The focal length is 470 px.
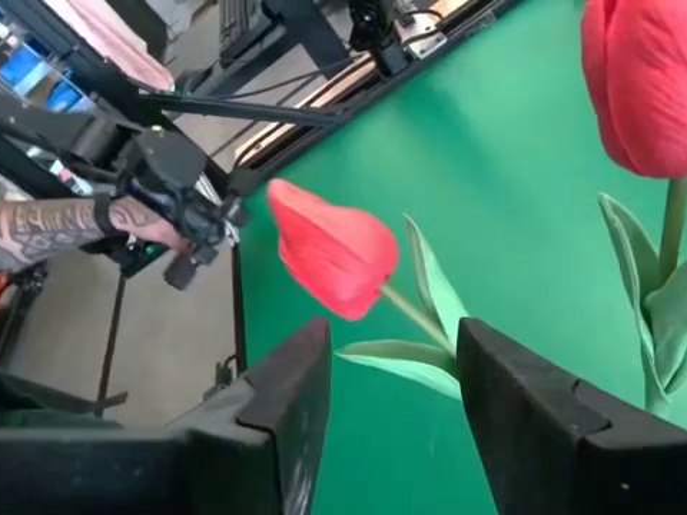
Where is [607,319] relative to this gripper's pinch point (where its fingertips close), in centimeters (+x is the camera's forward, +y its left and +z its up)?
(27.4, -21.0, -3.3)

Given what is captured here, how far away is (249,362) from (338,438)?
0.601 feet

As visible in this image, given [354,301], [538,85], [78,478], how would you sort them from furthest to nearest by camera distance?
[538,85]
[354,301]
[78,478]

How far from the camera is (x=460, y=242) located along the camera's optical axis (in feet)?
1.692

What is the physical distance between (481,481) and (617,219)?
0.295 meters

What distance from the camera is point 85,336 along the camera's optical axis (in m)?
2.538

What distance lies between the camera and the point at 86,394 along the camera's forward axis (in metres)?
2.213

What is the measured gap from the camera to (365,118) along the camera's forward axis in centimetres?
77.6

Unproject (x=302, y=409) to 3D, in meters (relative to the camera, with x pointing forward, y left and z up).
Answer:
(0.073, 0.006, -0.024)

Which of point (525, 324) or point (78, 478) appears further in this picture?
point (525, 324)

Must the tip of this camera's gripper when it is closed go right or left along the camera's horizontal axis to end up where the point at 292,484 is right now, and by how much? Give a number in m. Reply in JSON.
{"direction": "left", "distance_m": 0.020}

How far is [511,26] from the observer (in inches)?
27.43

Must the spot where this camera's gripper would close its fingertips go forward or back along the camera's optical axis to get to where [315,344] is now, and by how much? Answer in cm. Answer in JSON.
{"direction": "back", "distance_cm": 2.1}

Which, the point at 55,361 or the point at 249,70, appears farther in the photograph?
the point at 55,361

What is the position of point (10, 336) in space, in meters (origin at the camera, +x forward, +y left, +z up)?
(2.837, 2.043, -0.488)

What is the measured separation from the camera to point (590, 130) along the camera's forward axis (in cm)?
50.4

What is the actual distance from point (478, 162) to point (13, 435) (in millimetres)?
584

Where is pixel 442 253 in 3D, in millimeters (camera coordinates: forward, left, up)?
(519, -112, 4)

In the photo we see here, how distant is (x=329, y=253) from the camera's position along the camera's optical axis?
0.131 meters

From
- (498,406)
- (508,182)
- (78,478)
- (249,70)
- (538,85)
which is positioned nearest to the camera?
(78,478)

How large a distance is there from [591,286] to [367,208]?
31.4 centimetres

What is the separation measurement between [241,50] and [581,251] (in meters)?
0.957

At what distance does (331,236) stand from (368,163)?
1.911ft

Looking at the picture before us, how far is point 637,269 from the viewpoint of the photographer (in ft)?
0.458

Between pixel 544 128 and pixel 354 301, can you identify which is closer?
pixel 354 301

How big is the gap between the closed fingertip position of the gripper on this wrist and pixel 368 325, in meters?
0.416

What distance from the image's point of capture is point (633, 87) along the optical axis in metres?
0.091
